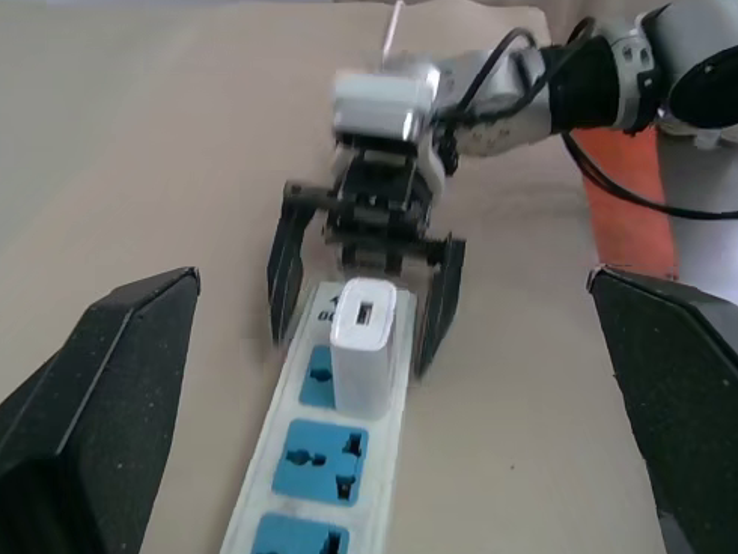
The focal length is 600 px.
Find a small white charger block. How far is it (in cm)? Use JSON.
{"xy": [360, 333], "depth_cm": 25.1}
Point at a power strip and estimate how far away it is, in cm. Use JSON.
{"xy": [308, 529], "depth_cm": 23.8}
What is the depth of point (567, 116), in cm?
35.6
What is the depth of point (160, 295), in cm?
8.7
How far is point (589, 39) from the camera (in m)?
0.352
